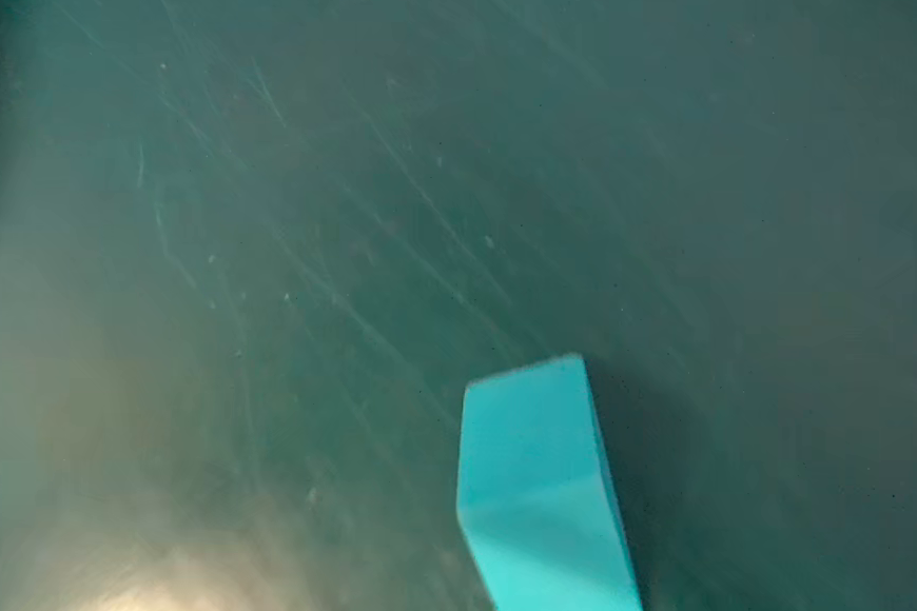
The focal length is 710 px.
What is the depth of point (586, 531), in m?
0.127
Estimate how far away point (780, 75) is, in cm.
16.9
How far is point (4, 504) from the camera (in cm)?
20.5
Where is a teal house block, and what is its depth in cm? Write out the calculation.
Location: (535, 496)
Opposite edges: (461, 528), (613, 491)
Size in pixels = √((613 − 461)² + (528 − 491)²) = 156 px
Actual size ≈ 2.7 cm
Depth = focal length × actual size ÷ size in pixels = 710 × 2.7 ÷ 156 = 12.3 cm
